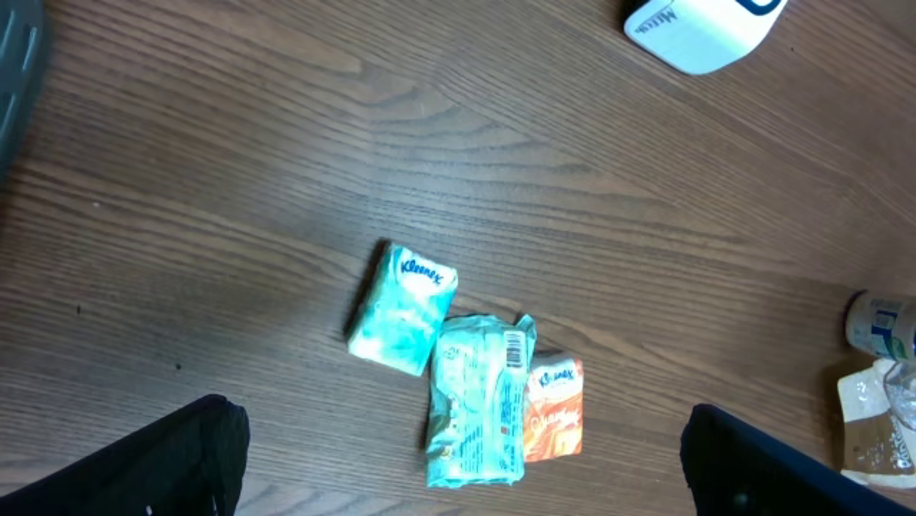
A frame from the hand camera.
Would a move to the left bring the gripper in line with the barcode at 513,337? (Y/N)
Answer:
N
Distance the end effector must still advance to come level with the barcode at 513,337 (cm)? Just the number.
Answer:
20.1
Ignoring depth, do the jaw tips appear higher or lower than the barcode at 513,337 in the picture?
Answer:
lower
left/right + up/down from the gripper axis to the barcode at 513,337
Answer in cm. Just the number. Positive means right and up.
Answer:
[3.8, -12.3]
